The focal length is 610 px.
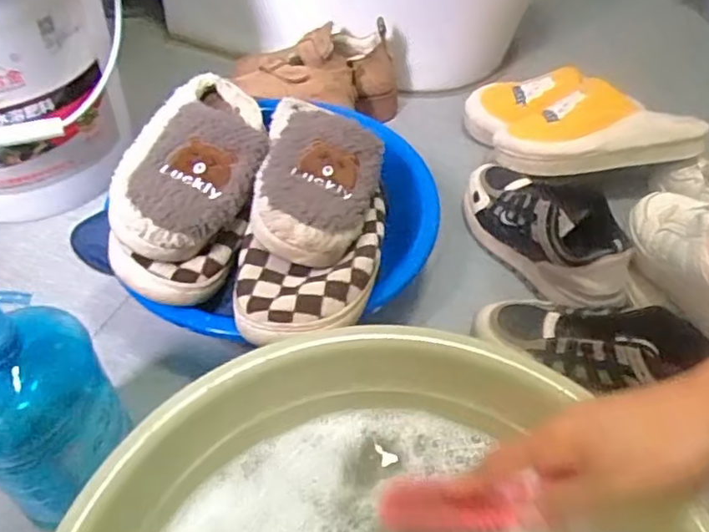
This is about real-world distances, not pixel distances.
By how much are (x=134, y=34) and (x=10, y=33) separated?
17.50 inches

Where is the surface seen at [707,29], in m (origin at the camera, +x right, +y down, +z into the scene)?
(0.631, -0.423, 1.092)

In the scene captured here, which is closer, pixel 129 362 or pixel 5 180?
pixel 129 362

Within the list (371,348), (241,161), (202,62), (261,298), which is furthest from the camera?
(202,62)

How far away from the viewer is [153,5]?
0.996m

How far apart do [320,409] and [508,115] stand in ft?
1.635

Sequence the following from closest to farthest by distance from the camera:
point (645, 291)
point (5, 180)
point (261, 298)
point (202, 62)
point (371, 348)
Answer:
point (371, 348)
point (261, 298)
point (645, 291)
point (5, 180)
point (202, 62)

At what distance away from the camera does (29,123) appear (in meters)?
0.644

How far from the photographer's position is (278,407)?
1.502ft

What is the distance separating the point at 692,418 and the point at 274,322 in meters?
0.301

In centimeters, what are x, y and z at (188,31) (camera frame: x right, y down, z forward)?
(-28.3, -40.0, 103.8)

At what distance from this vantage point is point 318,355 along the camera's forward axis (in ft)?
1.487

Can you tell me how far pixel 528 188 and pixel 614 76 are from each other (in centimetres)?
52.7

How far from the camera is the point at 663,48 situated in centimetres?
109.7

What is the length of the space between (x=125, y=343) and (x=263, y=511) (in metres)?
0.279

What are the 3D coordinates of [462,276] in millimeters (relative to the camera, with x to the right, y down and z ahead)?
(130, 13, 739)

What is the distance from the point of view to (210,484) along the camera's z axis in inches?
17.98

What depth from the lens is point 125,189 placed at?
1.745ft

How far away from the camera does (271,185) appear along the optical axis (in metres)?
0.537

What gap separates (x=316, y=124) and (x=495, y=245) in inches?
10.66

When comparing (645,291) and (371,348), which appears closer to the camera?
(371,348)

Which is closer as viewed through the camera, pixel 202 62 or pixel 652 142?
pixel 652 142

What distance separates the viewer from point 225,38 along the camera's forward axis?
41.63 inches
